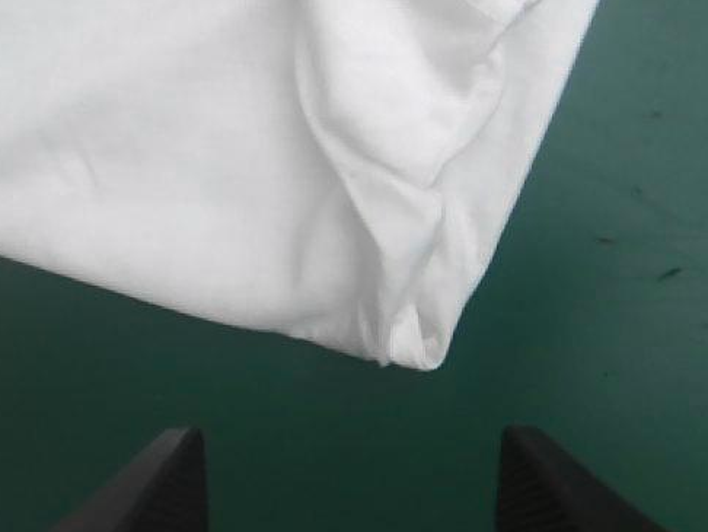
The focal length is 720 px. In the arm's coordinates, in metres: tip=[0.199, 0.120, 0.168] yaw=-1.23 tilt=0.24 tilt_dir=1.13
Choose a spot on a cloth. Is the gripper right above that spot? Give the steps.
Cloth: at (292, 155)
Where the gripper would land: (392, 351)
Offset right in the picture ≈ -0.030 m
Offset up in the picture ≈ 0.053 m
Picture right, in the arm's axes = (cos(yaw), sin(yaw)) = (cos(-1.23), sin(-1.23)) = (0.334, -0.942)
Picture up, in the arm's axes = (-sin(yaw), cos(yaw)) = (0.942, 0.334)
Move = offset right * picture right + offset up * picture up = -0.030 * (0.334, -0.942) + 0.053 * (0.942, 0.334) = (0.040, 0.046) m
Goal = tip + move = (0.199, 0.120) + (0.040, 0.046) = (0.239, 0.166) m
Distance to move = sqrt(0.040^2 + 0.046^2) = 0.061 m
Lined up (within 0.02 m)? 0.061 >= 0.02, so no
